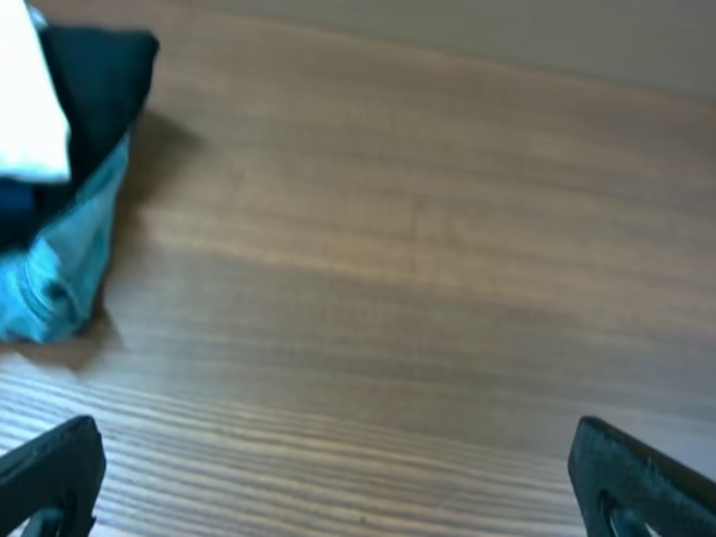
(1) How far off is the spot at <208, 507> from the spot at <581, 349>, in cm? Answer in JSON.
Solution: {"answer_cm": 30}
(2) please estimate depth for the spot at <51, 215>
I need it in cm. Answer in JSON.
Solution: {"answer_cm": 33}
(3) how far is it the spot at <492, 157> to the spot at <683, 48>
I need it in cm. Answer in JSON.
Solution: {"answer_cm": 32}
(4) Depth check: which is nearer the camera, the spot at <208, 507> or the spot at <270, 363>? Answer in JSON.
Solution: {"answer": "spot at <208, 507>"}
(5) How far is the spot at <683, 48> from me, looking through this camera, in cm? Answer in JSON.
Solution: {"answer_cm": 61}
